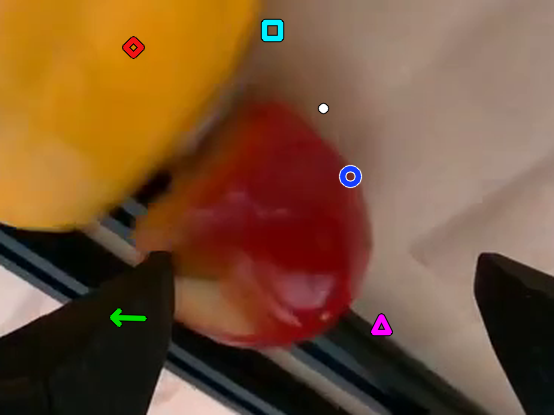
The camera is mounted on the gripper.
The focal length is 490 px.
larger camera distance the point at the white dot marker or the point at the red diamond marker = the point at the white dot marker
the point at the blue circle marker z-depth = 14 cm
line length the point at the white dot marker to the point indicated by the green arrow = 9 cm
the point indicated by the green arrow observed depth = 8 cm
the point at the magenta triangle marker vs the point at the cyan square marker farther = the point at the magenta triangle marker
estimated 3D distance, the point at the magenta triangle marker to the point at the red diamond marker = 15 cm
